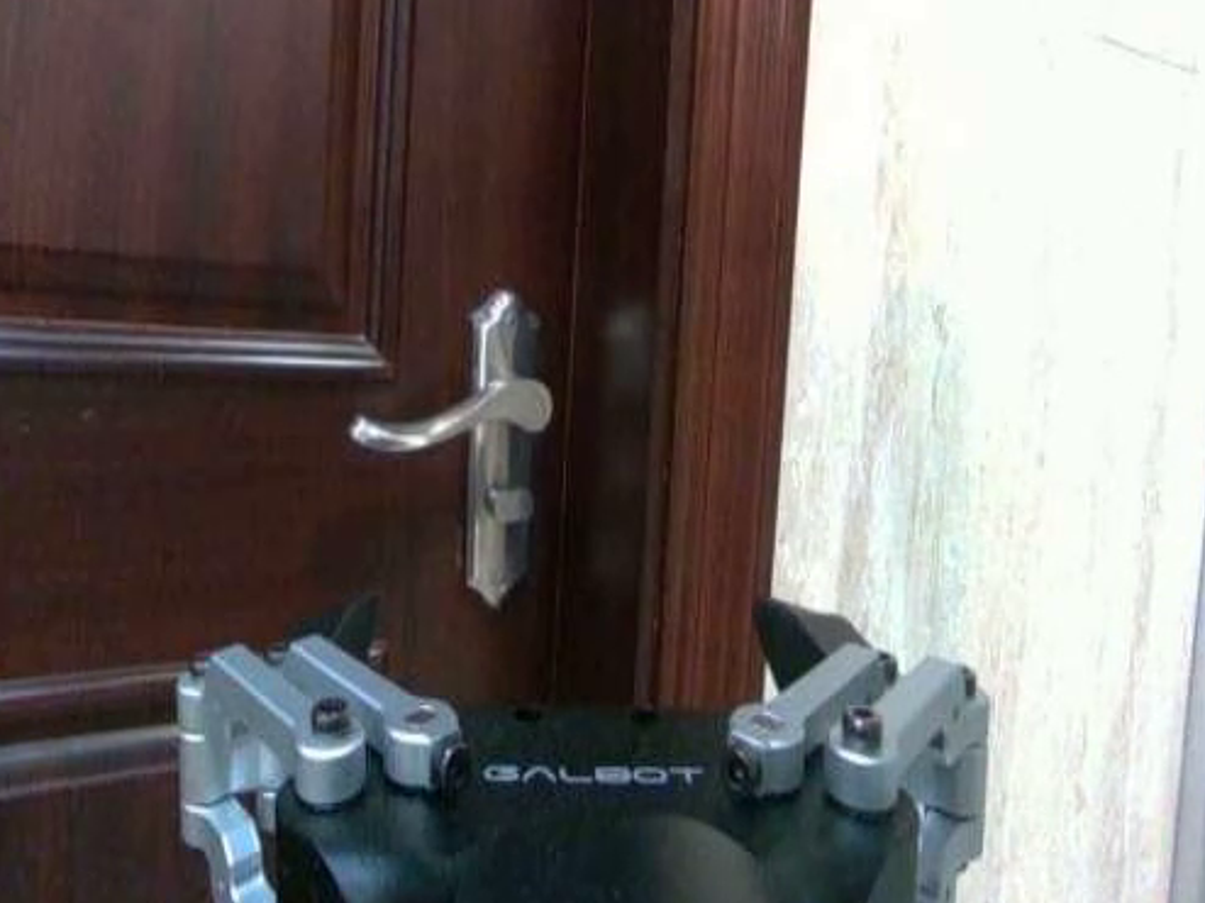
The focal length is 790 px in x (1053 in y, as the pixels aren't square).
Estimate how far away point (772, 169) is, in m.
0.43
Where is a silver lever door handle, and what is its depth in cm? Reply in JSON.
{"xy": [520, 403], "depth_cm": 46.0}
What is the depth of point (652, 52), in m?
0.46
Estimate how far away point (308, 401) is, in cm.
45.5
